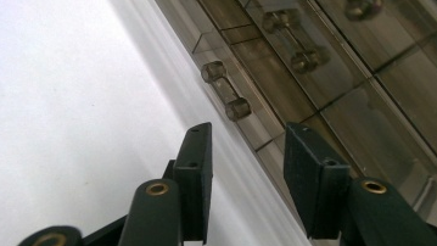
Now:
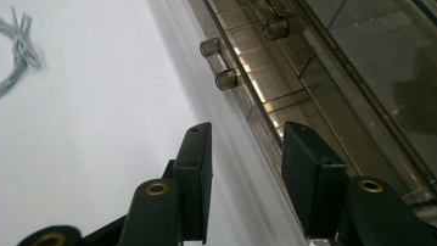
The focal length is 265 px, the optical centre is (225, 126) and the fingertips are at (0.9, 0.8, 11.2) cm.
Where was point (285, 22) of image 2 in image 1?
[313, 57]
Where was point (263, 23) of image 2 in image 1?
[292, 57]
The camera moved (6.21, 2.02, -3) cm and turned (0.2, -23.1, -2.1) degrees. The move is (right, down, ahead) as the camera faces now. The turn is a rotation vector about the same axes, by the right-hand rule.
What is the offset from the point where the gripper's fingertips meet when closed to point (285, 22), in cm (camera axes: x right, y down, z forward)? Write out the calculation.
In image 1: (313, 57)
Lens distortion: small
Corrected for the turn = (313, 57) rotated by (-0.2, 23.1, 2.1) degrees = (463, 46)
Parallax in x = 463 − 285 = 178 px
Pixels from centre = 463 − 225 = 238 px
Depth = (focal length × move right − pixels from centre × move ahead) / parallax = (265 × 6.21 − 238 × (-3)) / 178 = (1645.65 − (-714)) / 178 = 2359.65 / 178 = 13.3 cm
Right of the camera = (x − centre x) × depth / focal length = (285 − 225) × 13.3 / 265 = 3.0 cm
Down from the camera = (y − centre y) × depth / focal length = (22 − 126) × 13.3 / 265 = -5.2 cm
Offset = (right, down, depth) − fingertips = (3.0, -5.2, 13.3) − (0.9, 0.8, 11.2) = (2.1, -6.0, 2.1) cm
Would the fingertips close on that exact spot? no
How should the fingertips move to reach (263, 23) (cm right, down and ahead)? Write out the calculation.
In image 1: (292, 57)
Lens distortion: small
Corrected for the turn = (292, 57) rotated by (-0.2, 23.1, 2.1) degrees = (430, 48)
Parallax in x = 430 − 263 = 167 px
Pixels from centre = 430 − 225 = 205 px
Depth = (focal length × move right − pixels from centre × move ahead) / parallax = (265 × 6.21 − 205 × (-3)) / 167 = (1645.65 − (-615)) / 167 = 2260.65 / 167 = 13.5 cm
Right of the camera = (x − centre x) × depth / focal length = (263 − 225) × 13.5 / 265 = 1.9 cm
Down from the camera = (y − centre y) × depth / focal length = (23 − 126) × 13.5 / 265 = -5.2 cm
Offset = (right, down, depth) − fingertips = (1.9, -5.2, 13.5) − (0.9, 0.8, 11.2) = (1.0, -6.0, 2.3) cm
Would the fingertips close on that exact spot? no
